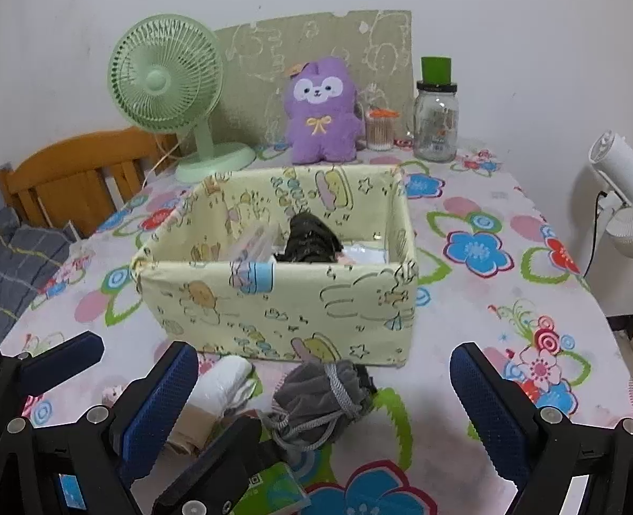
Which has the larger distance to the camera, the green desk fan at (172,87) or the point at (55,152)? point at (55,152)
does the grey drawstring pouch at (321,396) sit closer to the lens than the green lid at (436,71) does yep
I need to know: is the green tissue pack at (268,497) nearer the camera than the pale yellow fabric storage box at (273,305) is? yep
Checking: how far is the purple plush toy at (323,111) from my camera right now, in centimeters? 53.2
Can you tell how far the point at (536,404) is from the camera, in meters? 0.181
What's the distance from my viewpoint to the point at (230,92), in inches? 25.2
